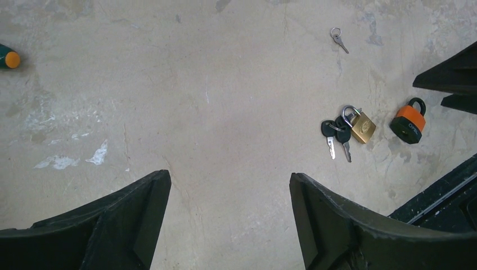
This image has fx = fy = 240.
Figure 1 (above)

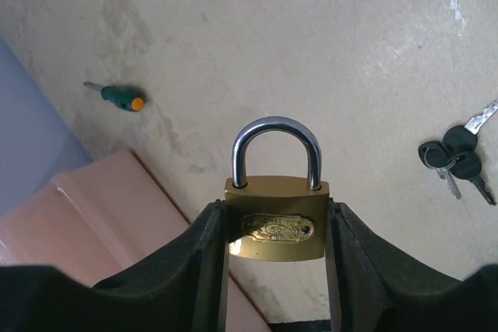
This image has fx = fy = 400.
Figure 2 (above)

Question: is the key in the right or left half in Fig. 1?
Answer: right

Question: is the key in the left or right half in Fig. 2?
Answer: right

